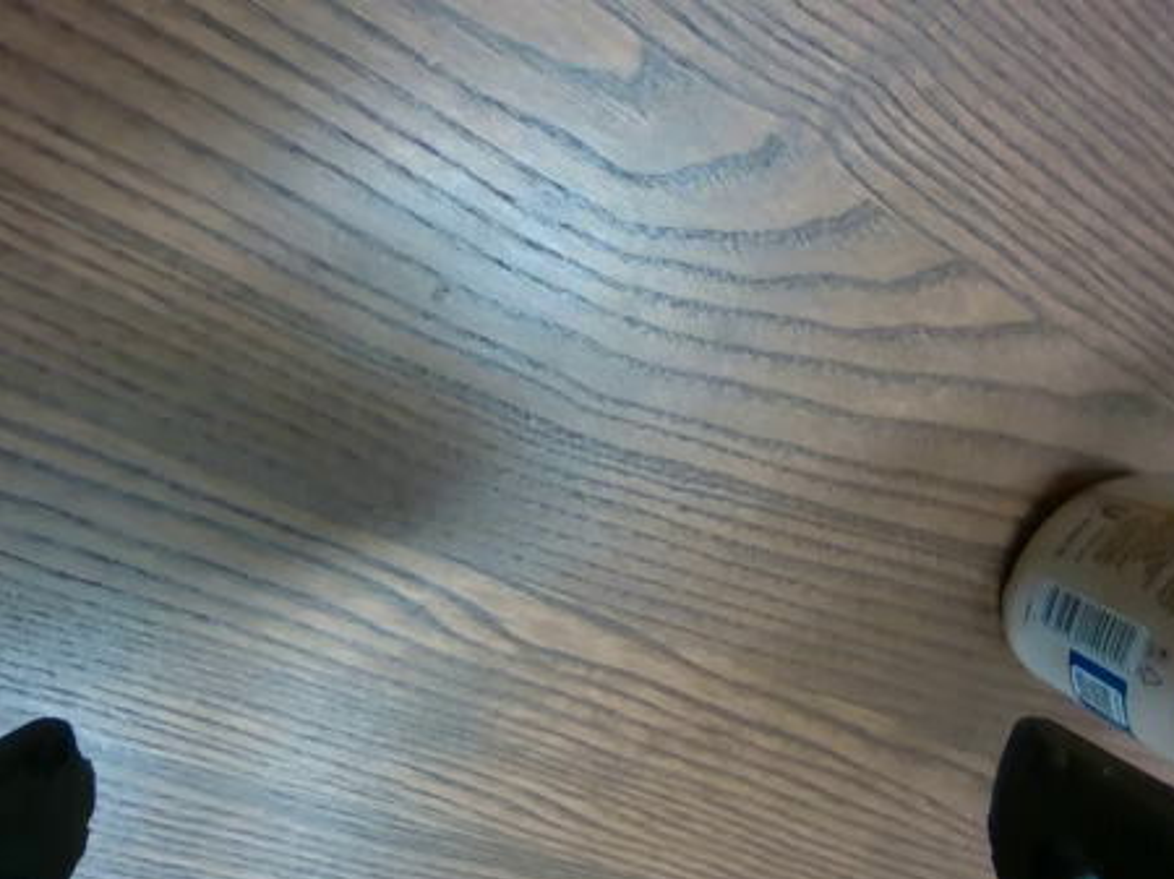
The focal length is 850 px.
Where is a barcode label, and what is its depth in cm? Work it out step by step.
Position in the image: (1076, 616)
Endpoints: (1039, 599), (1133, 651)
Apparent size = sqrt((1133 - 1039)^2 + (651 - 599)^2) = 107 px
Real size: about 2.7 cm
Depth = focal length * real size / apparent size = 850 * 2.7 / 107 = 21.4 cm
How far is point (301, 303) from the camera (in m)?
0.18
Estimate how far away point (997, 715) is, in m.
0.27
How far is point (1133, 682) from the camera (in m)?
0.21
